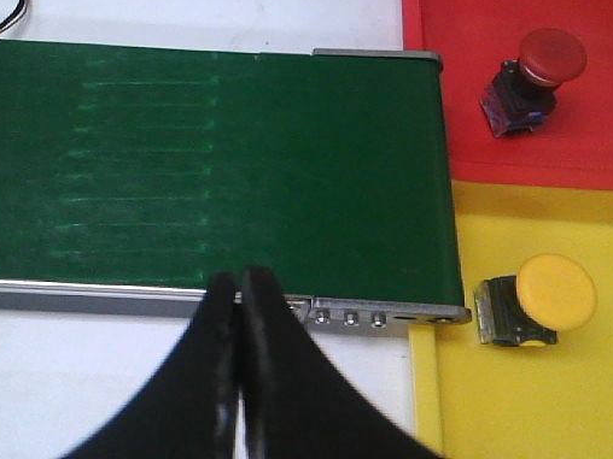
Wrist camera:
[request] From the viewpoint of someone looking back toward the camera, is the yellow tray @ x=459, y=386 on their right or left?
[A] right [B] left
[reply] B
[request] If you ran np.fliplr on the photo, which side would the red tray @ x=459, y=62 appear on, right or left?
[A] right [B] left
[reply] B
